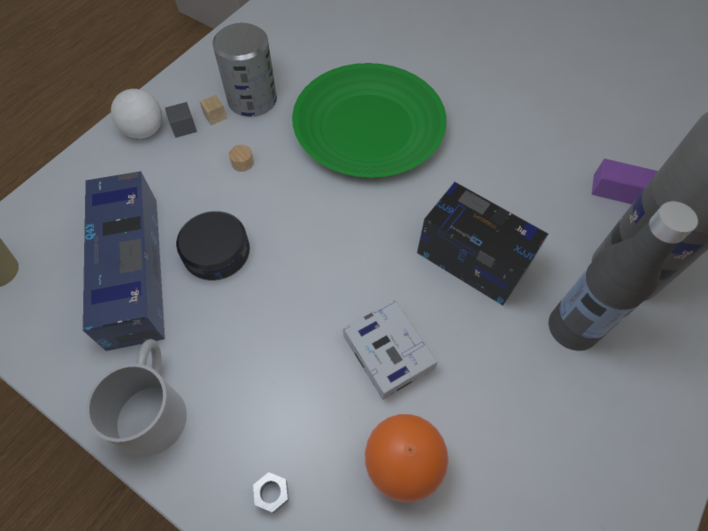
camera proximity the surface at (107, 344) vs the can @ (245, 69)	the surface at (107, 344)
depth reading for the block @ (180, 119)	29.5 inches
distance from the block @ (180, 119) to the cylinder @ (241, 157)	4.2 inches
estimated depth of the cylinder @ (241, 157)	28.7 inches
Euclidean distance the surface at (107, 344) to the can @ (245, 69)	15.4 inches
viewer distance to the surface at (239, 47)	27.8 inches
